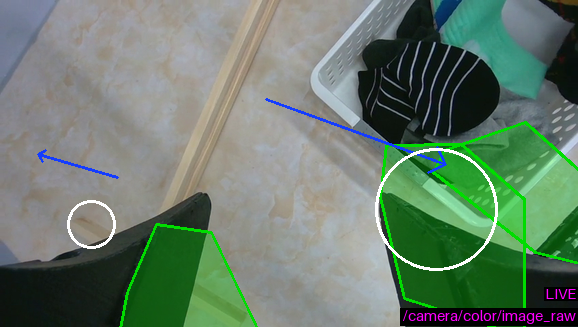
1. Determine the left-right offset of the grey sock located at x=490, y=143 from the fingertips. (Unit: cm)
It's 16.8 cm right.
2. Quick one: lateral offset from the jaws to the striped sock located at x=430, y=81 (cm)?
Should be 12.3 cm right.
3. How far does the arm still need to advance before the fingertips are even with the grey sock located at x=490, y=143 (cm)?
9.3 cm in the pointing direction.
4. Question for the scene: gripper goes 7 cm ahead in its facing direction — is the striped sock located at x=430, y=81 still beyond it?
yep
